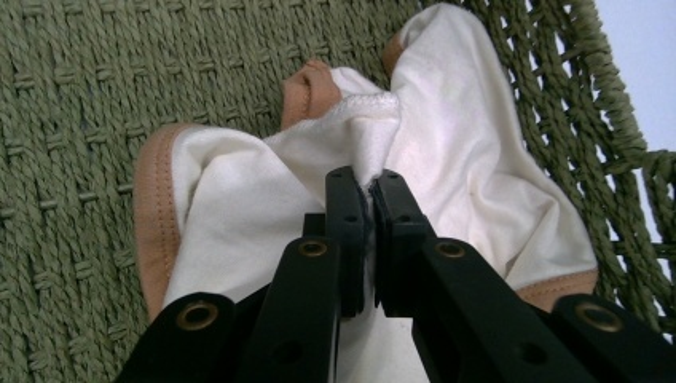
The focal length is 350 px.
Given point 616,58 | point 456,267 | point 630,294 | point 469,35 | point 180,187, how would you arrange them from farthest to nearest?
1. point 616,58
2. point 469,35
3. point 630,294
4. point 180,187
5. point 456,267

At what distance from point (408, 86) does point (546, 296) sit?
0.295 feet

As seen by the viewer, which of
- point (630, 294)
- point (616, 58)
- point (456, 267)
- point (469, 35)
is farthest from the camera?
point (616, 58)

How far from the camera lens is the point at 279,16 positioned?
153mm

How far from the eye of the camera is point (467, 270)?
0.067 metres

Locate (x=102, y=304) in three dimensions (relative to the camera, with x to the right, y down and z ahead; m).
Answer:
(-0.081, 0.038, 0.118)

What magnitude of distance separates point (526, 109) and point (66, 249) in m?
0.176

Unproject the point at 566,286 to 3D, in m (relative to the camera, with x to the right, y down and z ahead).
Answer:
(0.080, 0.033, 0.120)

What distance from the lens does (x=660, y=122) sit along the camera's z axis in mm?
213

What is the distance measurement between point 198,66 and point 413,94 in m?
0.087

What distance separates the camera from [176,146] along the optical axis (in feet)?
0.303

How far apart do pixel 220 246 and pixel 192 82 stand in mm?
80

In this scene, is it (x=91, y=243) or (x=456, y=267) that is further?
(x=91, y=243)

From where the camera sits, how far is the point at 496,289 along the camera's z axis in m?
0.062

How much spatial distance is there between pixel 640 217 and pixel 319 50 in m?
0.135

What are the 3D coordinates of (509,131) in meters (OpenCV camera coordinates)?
(0.067, -0.024, 0.135)

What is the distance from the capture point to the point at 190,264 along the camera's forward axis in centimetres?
8.9

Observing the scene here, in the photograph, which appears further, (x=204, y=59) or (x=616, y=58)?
(x=616, y=58)

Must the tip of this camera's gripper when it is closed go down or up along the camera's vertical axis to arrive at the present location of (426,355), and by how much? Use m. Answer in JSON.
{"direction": "down", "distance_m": 0.032}

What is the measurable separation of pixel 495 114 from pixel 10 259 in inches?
7.05

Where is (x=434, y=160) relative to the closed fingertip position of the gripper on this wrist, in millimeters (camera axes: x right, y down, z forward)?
(24, -13, 10)

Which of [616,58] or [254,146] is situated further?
[616,58]

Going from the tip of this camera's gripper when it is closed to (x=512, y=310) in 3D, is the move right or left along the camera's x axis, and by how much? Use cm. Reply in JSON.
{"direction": "right", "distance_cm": 1.9}

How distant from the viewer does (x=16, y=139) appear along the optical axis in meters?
0.119

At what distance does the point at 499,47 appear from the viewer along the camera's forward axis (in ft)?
0.458

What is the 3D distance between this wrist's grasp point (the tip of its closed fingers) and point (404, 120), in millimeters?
35

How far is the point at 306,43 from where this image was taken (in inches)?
6.08
